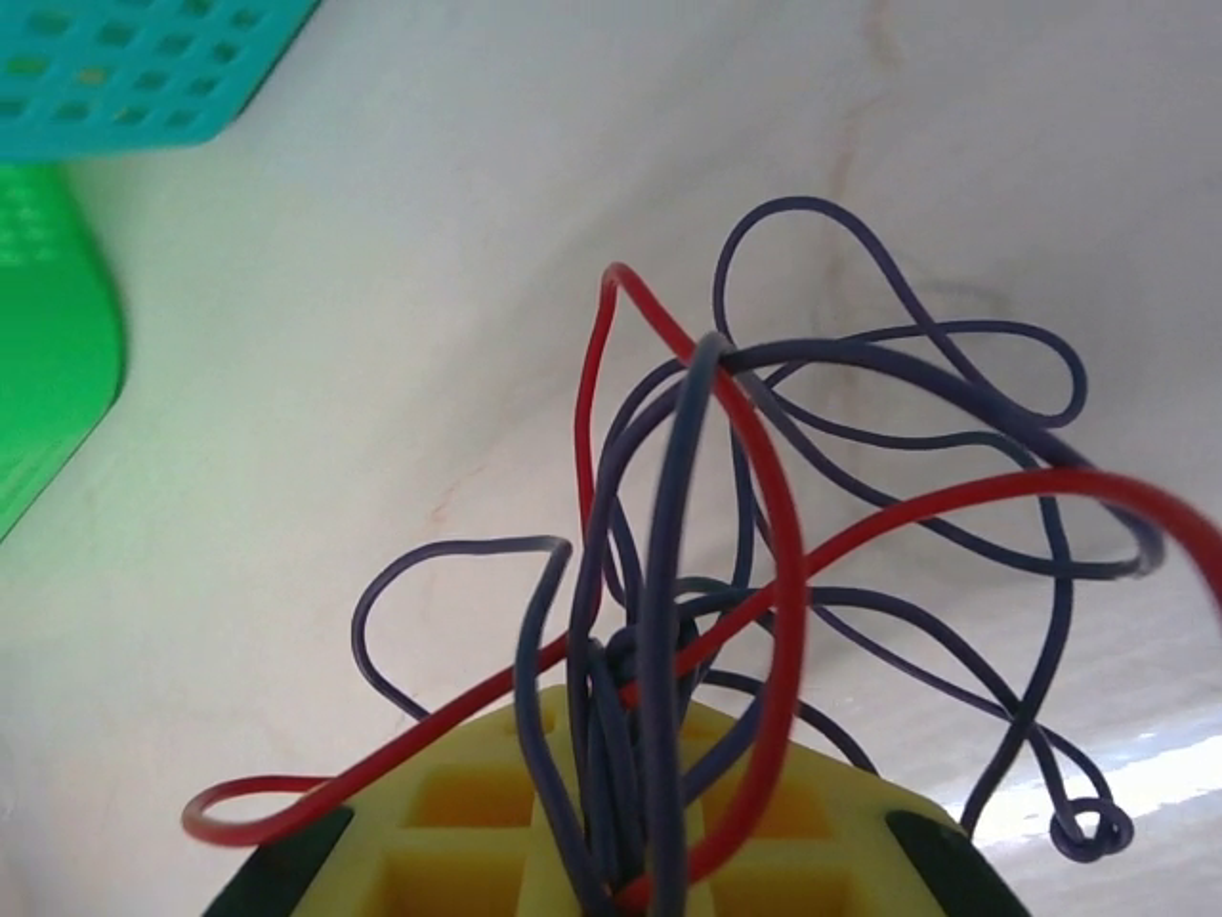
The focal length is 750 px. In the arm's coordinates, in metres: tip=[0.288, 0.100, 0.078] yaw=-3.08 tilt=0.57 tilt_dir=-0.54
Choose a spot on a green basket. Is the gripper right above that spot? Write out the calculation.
Green basket: at (62, 333)
Where the gripper would land: (770, 582)
Gap right in the image ≈ -0.204 m
Gap up in the image ≈ 0.050 m
Image right, in the arm's axes = (cos(yaw), sin(yaw)) = (cos(-3.08), sin(-3.08)) = (-0.998, -0.062)
Image up, in the arm's axes = (-sin(yaw), cos(yaw)) = (0.062, -0.998)
Move = gap right × image right + gap up × image up = -0.204 × (-0.998, -0.062) + 0.050 × (0.062, -0.998) = (0.207, -0.037) m
New position = tip + move = (0.288, 0.100) + (0.207, -0.037) = (0.495, 0.063) m
Distance to move = √(0.207² + (-0.037)²) = 0.210 m
Lined up (within 0.02 m)? 0.210 ≥ 0.02, so no
